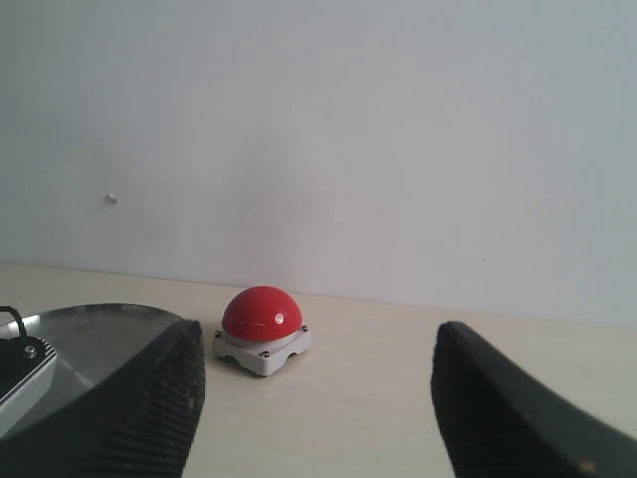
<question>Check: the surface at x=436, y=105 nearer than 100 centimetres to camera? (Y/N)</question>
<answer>Y</answer>
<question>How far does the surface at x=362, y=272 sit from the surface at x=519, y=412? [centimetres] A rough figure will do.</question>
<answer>63 centimetres</answer>
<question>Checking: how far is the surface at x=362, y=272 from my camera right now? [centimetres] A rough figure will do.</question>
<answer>70 centimetres</answer>
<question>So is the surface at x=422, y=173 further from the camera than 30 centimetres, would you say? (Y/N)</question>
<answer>Y</answer>
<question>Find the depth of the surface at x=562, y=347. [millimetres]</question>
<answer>603 millimetres</answer>
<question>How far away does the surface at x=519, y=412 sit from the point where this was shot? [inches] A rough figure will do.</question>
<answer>3 inches</answer>
